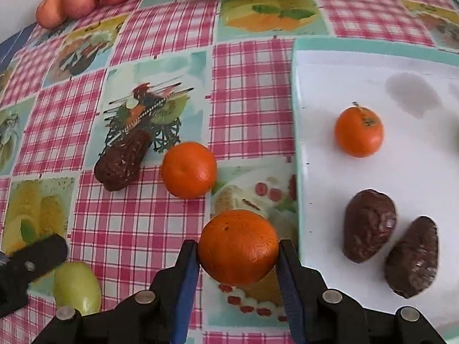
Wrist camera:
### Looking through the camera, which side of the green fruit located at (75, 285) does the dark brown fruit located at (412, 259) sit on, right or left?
Right

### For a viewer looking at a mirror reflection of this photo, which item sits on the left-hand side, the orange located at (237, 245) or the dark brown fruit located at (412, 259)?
The dark brown fruit

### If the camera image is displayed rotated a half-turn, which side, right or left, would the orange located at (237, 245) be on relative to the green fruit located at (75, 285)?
Left

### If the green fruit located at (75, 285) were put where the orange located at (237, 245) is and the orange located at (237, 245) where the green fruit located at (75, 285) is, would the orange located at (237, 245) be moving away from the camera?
Yes

